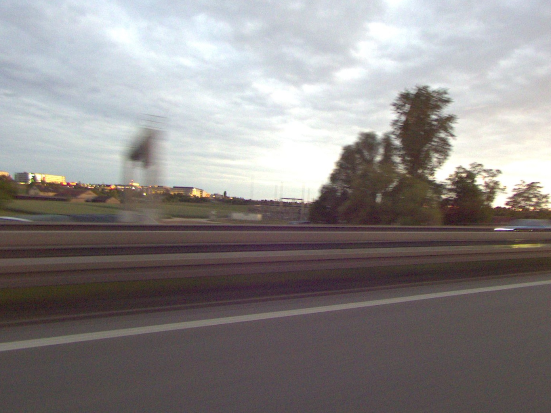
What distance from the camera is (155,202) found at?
2814cm

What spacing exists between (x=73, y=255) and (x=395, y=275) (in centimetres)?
721

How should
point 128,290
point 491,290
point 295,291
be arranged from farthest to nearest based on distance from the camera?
point 491,290, point 295,291, point 128,290

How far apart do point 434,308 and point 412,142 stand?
234 feet

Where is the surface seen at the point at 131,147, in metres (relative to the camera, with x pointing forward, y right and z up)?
(39.30, -14.32, 5.67)

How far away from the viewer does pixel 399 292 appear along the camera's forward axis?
8112 millimetres

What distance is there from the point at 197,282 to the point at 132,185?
3962 cm

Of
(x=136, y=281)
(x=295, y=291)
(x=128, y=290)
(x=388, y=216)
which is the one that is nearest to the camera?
(x=136, y=281)

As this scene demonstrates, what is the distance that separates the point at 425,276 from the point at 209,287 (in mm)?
5269

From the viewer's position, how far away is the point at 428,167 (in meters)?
78.6

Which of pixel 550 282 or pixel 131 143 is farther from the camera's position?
pixel 131 143

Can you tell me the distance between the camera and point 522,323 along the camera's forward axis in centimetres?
569

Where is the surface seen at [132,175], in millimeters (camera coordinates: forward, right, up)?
(43860, -15845, 3271)

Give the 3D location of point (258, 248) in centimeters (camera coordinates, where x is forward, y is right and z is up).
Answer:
(1047, -47, -110)

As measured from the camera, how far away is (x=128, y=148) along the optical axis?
43.9m

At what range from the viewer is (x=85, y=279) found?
18.5 ft

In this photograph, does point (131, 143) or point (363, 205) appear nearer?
point (131, 143)

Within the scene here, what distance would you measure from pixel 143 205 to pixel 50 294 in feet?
73.1

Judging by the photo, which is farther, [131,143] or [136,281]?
[131,143]

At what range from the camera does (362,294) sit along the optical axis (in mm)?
7705

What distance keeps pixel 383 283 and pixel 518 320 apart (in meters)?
2.95

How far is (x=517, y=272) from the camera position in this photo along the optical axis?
35.2ft

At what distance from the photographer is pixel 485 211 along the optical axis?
77.2 metres
